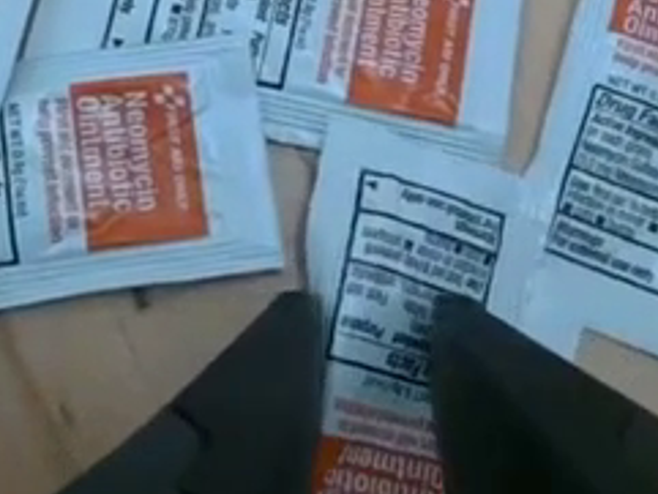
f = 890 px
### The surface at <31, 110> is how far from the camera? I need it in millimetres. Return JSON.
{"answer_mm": 110}

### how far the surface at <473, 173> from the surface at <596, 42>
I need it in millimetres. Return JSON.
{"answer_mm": 27}

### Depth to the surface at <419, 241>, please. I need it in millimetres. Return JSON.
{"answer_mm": 116}

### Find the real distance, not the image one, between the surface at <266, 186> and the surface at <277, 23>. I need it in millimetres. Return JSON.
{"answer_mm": 22}

